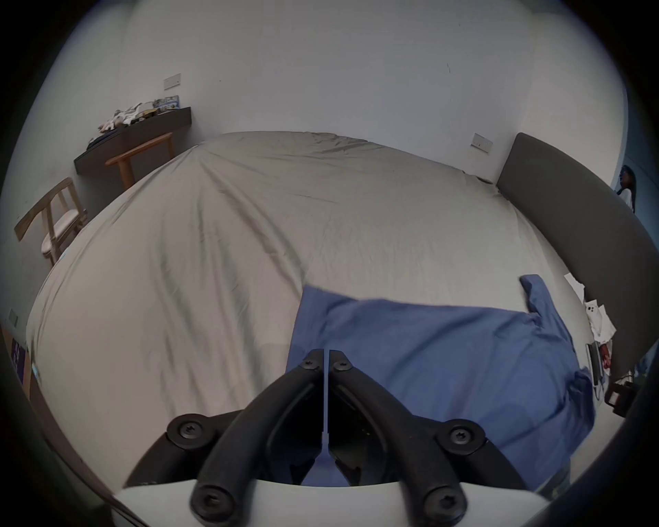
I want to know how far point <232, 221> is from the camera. 336 millimeters
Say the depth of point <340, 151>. 760 millimeters
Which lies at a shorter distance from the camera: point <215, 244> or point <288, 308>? point <288, 308>
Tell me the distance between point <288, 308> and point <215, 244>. 173 millimeters
